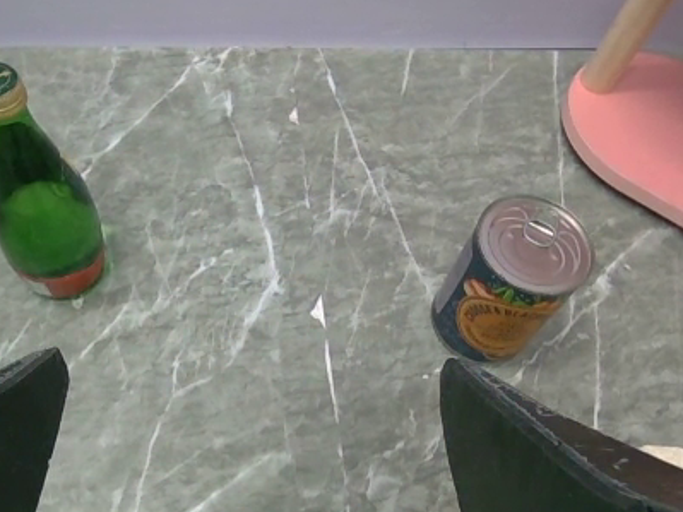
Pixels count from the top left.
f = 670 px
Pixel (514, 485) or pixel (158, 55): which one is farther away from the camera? pixel (158, 55)
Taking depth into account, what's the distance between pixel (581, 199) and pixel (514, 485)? 53.5 cm
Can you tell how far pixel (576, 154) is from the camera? 63.0 cm
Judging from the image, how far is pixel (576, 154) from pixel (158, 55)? 39.2 cm
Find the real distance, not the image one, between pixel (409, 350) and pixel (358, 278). 6.9 cm
